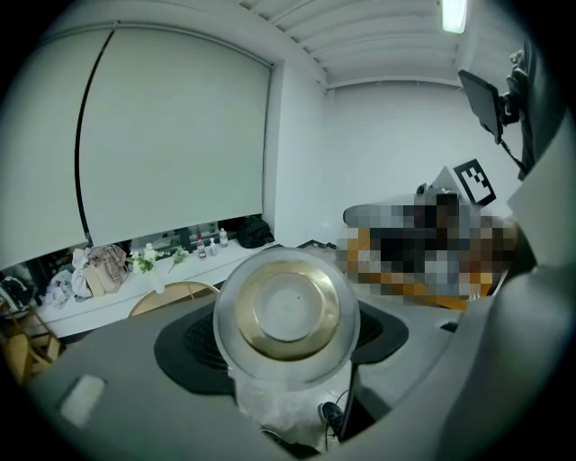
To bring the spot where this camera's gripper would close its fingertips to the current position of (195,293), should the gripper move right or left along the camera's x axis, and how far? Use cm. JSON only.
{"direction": "left", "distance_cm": 65.1}

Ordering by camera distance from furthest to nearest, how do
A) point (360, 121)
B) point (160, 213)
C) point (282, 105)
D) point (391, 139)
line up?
point (360, 121) > point (391, 139) > point (282, 105) > point (160, 213)

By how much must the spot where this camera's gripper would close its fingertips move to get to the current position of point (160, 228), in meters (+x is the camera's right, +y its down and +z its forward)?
(-1.068, -0.055, 0.793)

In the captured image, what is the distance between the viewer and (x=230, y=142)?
1.155 metres

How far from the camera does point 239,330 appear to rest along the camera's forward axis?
0.219ft

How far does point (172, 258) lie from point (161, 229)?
0.317 meters

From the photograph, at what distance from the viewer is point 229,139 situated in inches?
44.49

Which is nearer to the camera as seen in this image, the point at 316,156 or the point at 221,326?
the point at 221,326

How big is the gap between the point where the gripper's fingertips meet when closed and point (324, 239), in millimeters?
2393

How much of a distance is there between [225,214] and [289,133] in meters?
1.181

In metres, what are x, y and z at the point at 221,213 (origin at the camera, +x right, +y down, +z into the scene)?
(-0.664, -0.150, 1.311)

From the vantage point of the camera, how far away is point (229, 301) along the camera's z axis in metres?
0.077

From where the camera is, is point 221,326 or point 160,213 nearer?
point 221,326

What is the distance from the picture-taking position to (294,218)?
1.879m

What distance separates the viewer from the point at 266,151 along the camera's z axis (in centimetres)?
145.4

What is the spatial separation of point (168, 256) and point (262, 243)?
3.208 ft

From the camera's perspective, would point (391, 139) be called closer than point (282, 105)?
No

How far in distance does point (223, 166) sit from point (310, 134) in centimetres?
129.5

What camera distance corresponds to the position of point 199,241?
1054 mm

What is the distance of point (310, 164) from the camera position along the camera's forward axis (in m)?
1.847

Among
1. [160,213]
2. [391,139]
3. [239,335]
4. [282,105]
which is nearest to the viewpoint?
[239,335]

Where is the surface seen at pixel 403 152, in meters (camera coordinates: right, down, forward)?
(1.598, -1.040, 1.374)

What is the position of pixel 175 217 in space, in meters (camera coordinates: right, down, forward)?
(-0.957, -0.096, 0.985)

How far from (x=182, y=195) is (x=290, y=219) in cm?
126.9

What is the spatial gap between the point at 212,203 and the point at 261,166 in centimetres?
70.9

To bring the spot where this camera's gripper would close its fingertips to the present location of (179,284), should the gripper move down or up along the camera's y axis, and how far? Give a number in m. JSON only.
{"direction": "down", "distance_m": 0.327}

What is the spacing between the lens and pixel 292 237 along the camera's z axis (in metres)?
1.954
